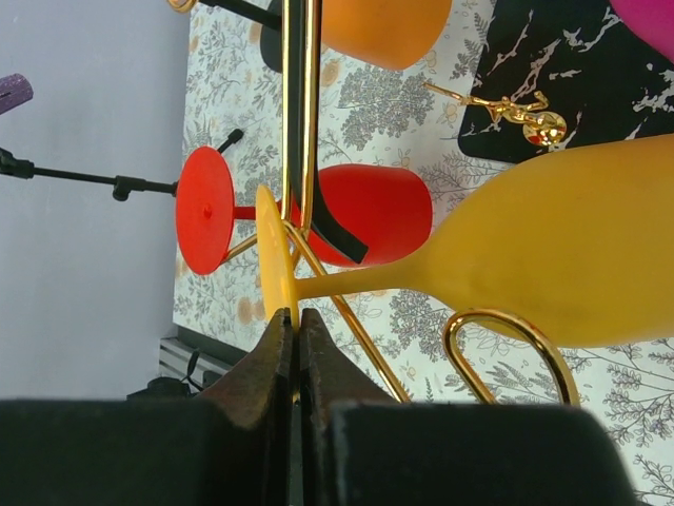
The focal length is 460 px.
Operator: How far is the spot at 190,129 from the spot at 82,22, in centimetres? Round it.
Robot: 25 centimetres
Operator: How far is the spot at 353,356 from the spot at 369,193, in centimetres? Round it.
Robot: 22 centimetres
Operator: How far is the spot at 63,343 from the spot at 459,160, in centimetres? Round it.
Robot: 71 centimetres
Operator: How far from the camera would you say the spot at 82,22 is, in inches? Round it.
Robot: 30 inches
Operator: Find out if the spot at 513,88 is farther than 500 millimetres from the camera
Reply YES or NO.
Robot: NO
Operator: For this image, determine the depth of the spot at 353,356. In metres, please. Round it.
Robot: 0.47 metres
